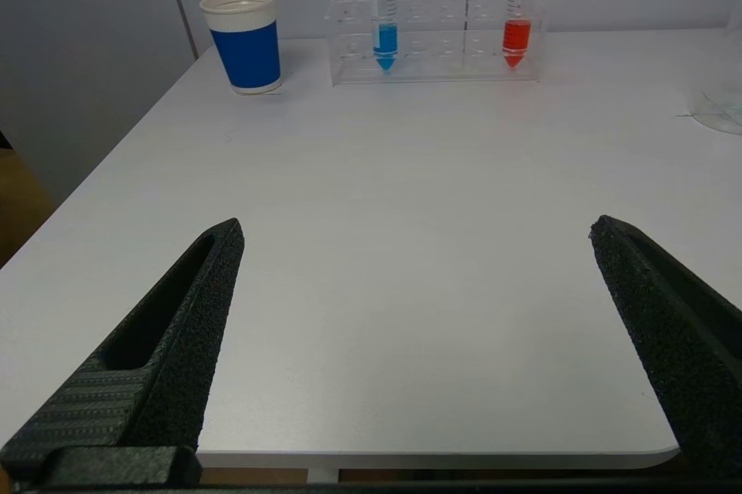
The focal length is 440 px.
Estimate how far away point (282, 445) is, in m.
0.209
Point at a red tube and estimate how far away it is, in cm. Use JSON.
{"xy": [516, 41], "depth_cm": 47.9}
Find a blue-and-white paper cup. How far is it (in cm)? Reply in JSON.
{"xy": [248, 47], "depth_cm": 46.4}
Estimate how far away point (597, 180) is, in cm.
35.6
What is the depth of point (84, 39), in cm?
71.1
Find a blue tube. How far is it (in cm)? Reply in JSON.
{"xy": [385, 45], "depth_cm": 49.0}
